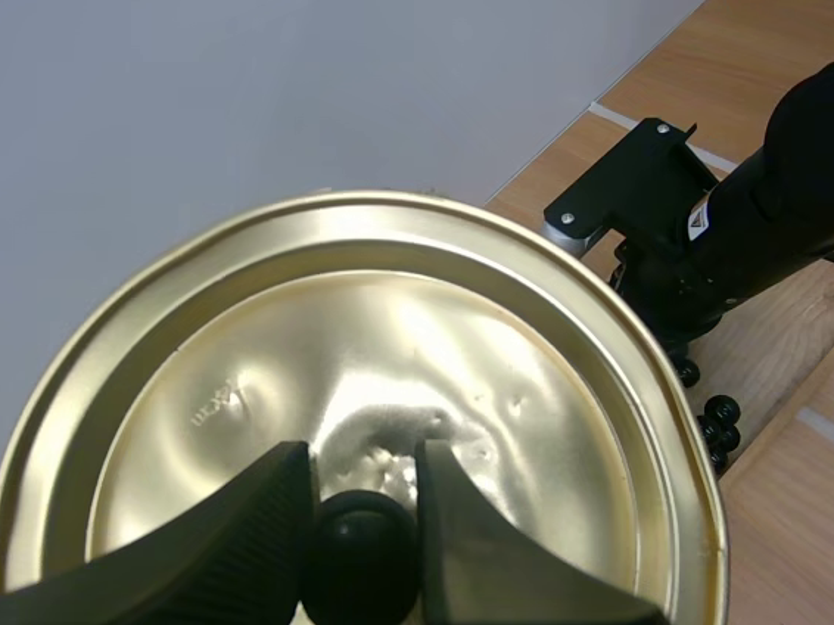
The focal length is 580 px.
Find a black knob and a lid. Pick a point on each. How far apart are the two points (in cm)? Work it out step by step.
Black knob: at (360, 568), depth: about 11.0 cm
Lid: at (360, 325), depth: about 14.9 cm
Gap in the image plane: about 4.7 cm
Depth gap = 14.9 - 11.0 = 3.9 cm
Distance = sqrt(gap in the image plane^2 + depth gap^2) = sqrt(4.7^2 + 3.9^2) = 6.1 cm
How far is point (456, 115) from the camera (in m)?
0.45
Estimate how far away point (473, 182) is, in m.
0.52
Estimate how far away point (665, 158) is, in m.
0.29
